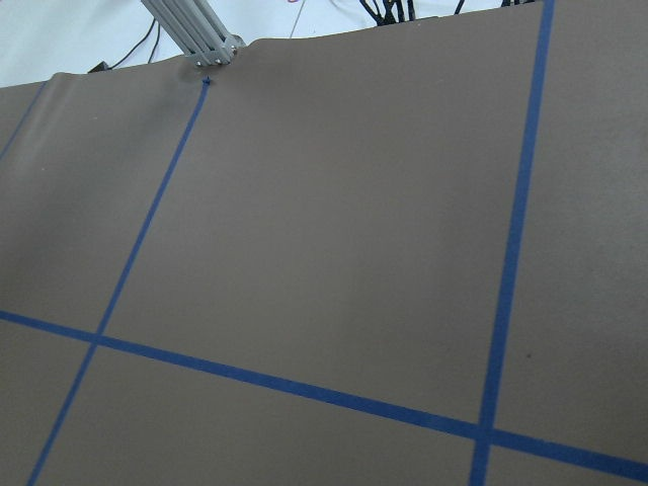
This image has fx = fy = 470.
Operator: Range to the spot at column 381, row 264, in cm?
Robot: It's roughly 40.0 centimeters from the lens.
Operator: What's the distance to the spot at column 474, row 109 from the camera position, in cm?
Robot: Roughly 43.2 centimeters.
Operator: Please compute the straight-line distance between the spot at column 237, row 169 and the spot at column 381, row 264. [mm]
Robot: Roughly 215 millimeters.
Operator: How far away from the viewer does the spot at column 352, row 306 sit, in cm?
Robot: About 39.5 centimeters from the camera.
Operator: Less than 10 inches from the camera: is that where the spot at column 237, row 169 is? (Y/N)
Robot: N
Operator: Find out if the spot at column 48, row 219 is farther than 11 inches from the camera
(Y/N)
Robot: Y
